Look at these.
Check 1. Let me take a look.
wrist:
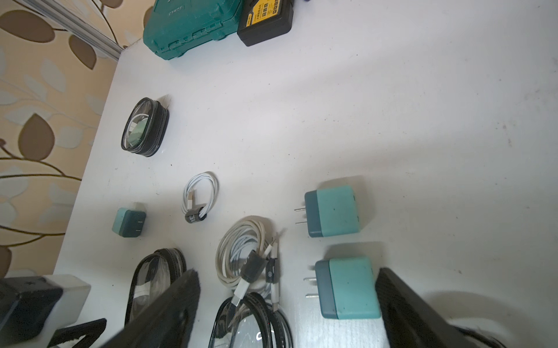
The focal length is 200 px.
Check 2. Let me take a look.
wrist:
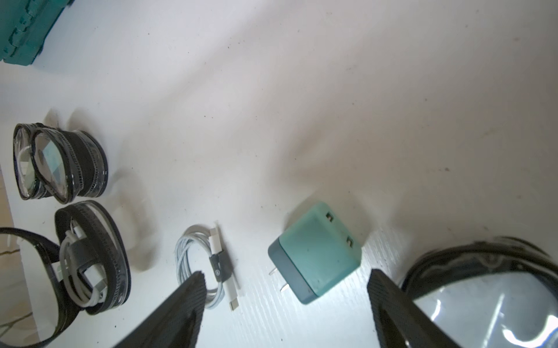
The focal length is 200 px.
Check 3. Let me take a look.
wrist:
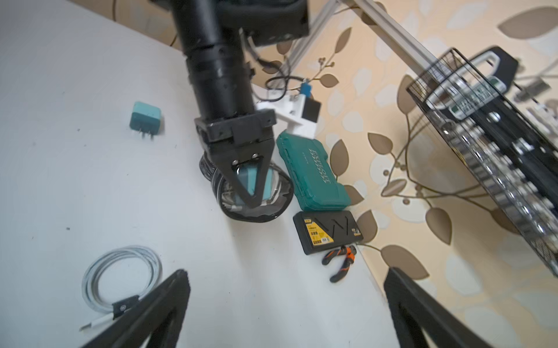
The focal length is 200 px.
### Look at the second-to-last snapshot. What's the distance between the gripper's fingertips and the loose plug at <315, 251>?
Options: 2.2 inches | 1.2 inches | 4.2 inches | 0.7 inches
1.2 inches

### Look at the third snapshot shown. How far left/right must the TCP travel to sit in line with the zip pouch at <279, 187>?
0.3 inches to the left.

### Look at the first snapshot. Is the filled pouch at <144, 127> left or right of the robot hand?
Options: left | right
left

